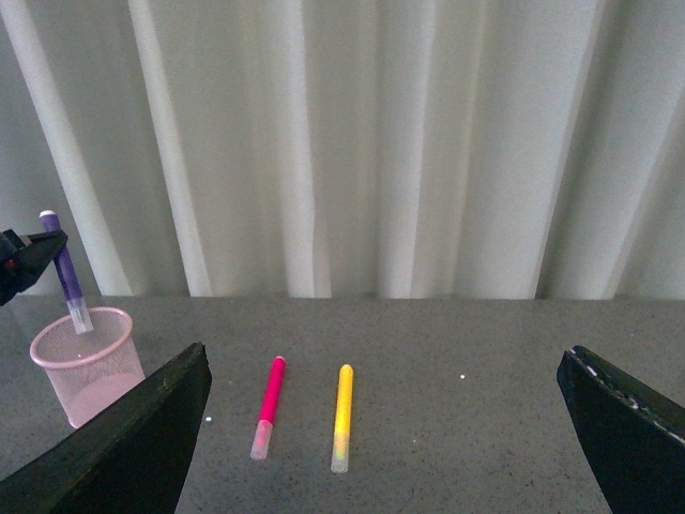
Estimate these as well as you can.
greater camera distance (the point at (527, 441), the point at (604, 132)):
the point at (604, 132)
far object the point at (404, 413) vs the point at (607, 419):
the point at (404, 413)
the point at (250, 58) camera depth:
53.4 centimeters
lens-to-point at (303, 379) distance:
50.1 centimeters
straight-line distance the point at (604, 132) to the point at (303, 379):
49.3 centimeters
